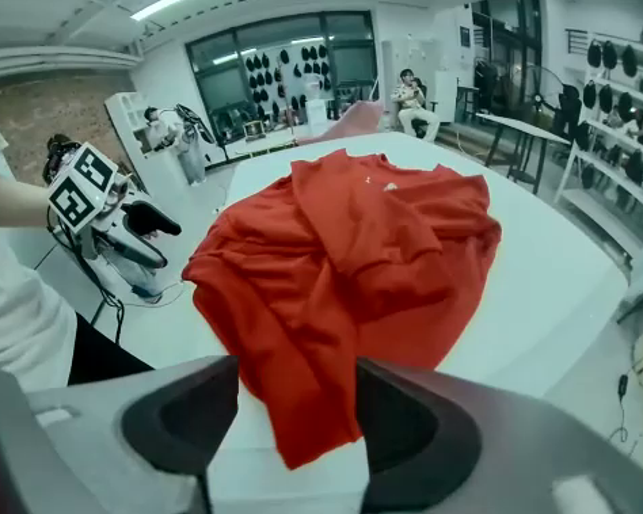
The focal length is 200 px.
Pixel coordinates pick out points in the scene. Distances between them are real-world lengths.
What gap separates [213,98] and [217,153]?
112.7 centimetres

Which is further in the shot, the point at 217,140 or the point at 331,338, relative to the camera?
the point at 217,140

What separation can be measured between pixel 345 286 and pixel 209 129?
4666 mm

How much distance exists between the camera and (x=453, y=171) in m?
0.348

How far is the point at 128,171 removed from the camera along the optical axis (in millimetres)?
2157

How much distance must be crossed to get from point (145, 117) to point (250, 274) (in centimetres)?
422.5

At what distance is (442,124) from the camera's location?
3.566m

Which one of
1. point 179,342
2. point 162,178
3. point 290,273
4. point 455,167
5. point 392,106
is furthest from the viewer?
point 392,106

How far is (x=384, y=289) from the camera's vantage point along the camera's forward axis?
0.561 feet

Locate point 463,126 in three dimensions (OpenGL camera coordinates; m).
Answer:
(2.867, 2.530, -3.313)

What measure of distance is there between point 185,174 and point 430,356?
413.1 centimetres

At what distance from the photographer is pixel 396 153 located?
1.703 feet

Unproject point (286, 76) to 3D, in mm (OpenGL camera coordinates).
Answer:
(-547, 3454, -3122)

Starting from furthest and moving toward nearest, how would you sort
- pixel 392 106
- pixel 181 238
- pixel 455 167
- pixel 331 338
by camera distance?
pixel 392 106
pixel 181 238
pixel 455 167
pixel 331 338

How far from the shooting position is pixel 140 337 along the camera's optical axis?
100.2cm

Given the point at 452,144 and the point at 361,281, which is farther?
the point at 452,144

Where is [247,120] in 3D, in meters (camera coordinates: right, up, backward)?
(-1.408, 2.776, -3.476)

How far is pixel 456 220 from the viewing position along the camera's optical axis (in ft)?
0.749

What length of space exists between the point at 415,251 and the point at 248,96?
456.8 cm

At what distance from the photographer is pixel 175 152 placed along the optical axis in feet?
8.907

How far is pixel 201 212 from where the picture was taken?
2.199m

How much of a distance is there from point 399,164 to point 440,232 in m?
0.305

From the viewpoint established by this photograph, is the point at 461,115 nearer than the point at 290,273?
No
